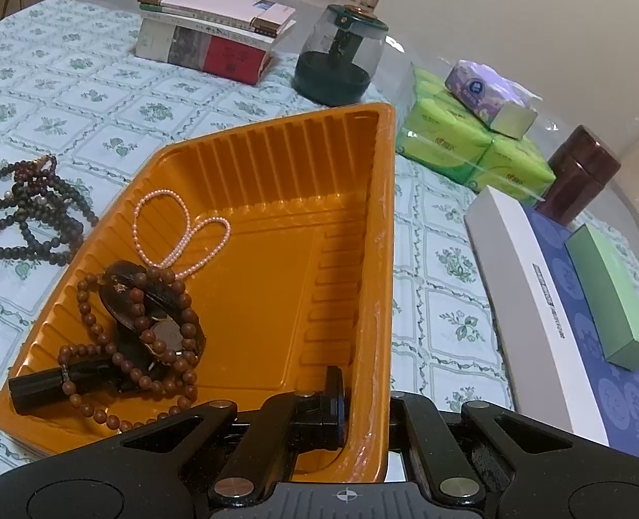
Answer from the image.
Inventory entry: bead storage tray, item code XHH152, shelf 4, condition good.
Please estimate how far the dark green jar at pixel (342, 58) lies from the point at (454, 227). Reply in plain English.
About 31.3 cm apart.
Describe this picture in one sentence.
A black gripper is at the edge of an orange tray holding beaded strings and a black object, on a patterned tablecloth with books, a jar, tissue packs and boxes around it.
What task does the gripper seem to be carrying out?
Handling a plastic tray
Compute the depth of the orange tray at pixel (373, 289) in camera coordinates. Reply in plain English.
13.2 cm, roughly.
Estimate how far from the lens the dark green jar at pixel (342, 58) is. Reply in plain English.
53.3 cm.
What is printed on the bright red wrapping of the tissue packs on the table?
The wrapping of the tissue packs is bright green, not red.
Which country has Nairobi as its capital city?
Kenya
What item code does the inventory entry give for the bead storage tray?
The item code is XHH152.
